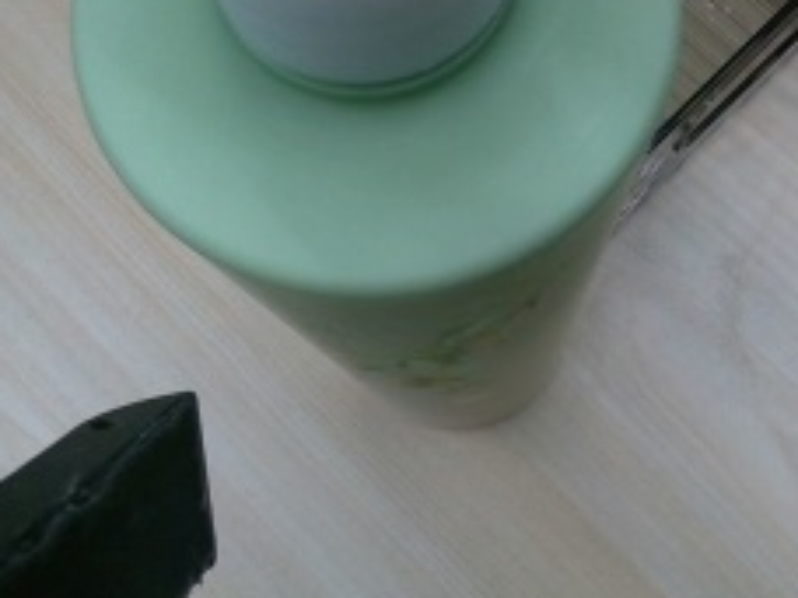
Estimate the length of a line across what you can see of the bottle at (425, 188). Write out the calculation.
Actual size ~ 6.1 cm
Opposite edges: (134, 188), (624, 188)
Apparent size = 624 - 134 = 490 px
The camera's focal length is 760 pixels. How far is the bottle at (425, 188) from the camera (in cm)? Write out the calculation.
Depth = focal length * actual size / apparent size = 760 * 6.1 / 490 = 9.5 cm
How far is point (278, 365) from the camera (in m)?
0.272
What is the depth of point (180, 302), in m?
0.277
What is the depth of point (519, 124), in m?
0.091
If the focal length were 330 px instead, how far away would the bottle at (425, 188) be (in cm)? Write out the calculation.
Depth = focal length * actual size / apparent size = 330 * 6.1 / 490 = 4.1 cm
